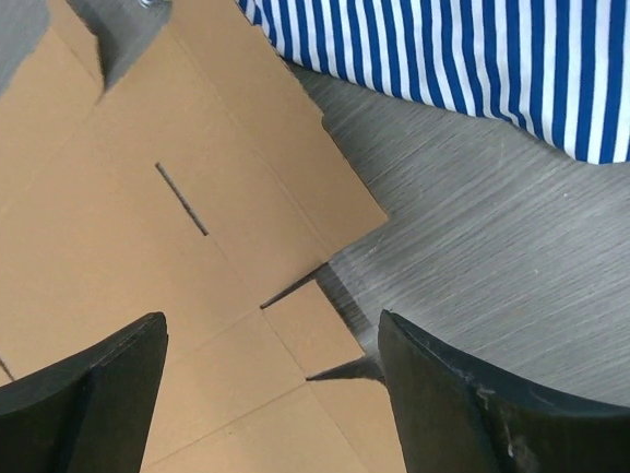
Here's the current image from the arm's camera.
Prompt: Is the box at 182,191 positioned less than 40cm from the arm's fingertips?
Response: Yes

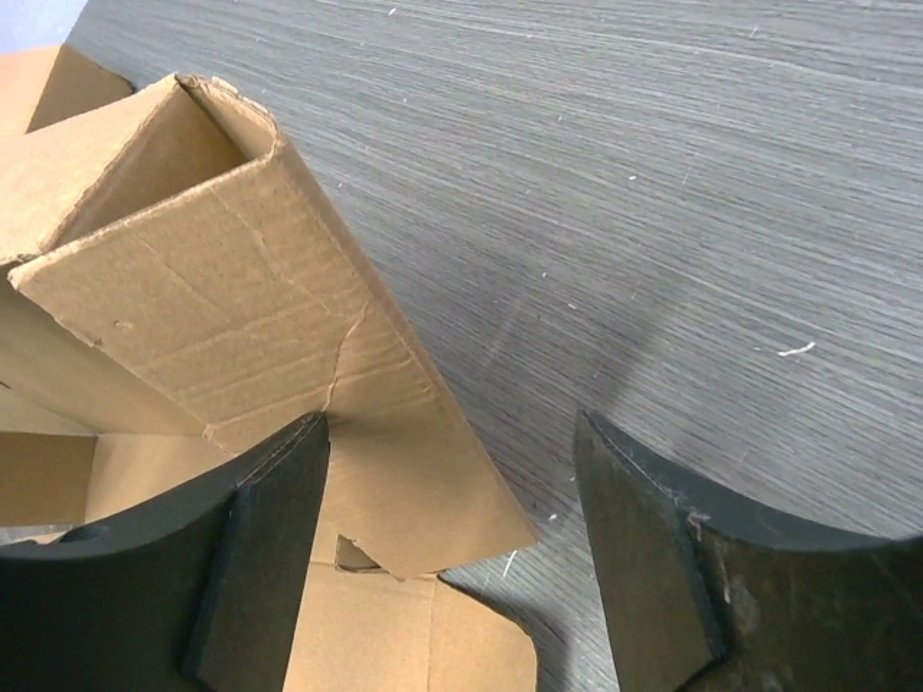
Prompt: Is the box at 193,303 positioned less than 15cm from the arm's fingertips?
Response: Yes

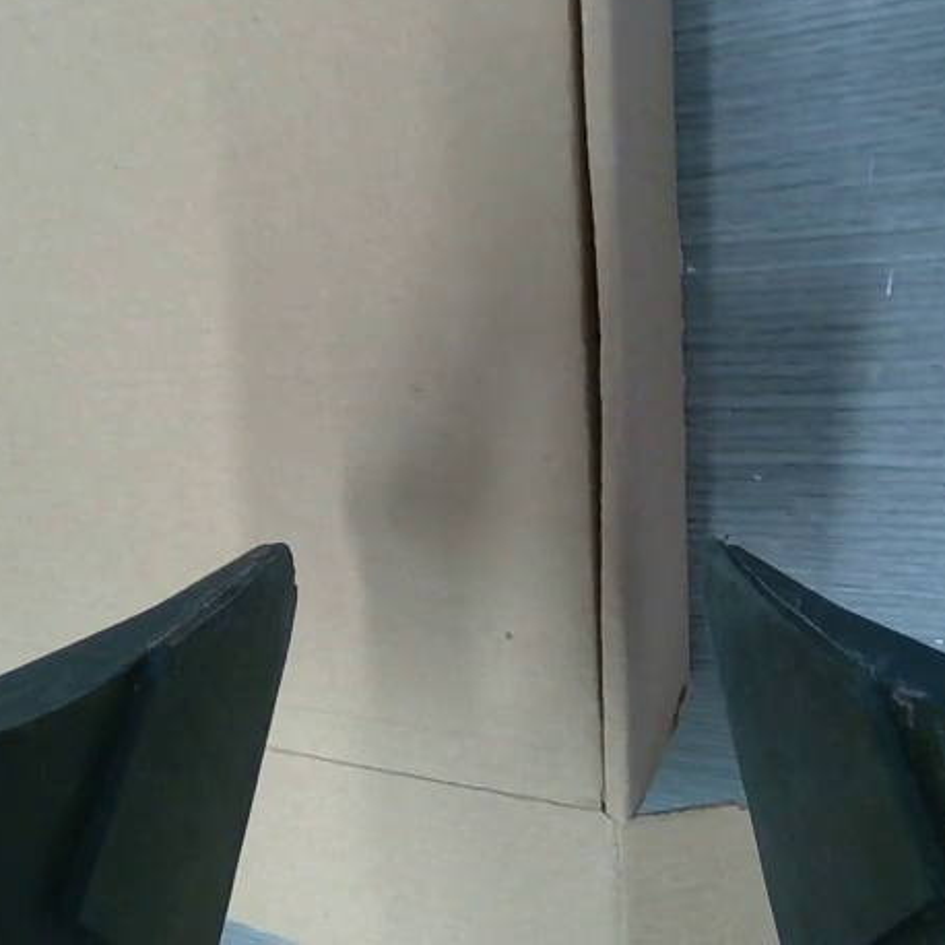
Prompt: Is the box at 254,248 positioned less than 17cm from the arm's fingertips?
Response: Yes

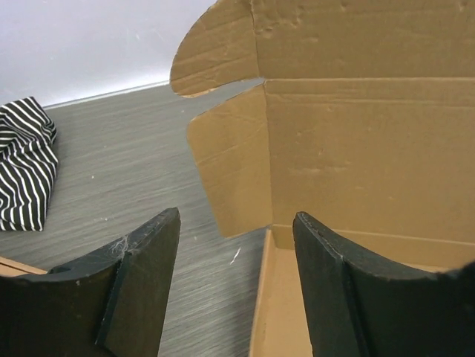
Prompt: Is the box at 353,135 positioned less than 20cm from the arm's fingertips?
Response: Yes

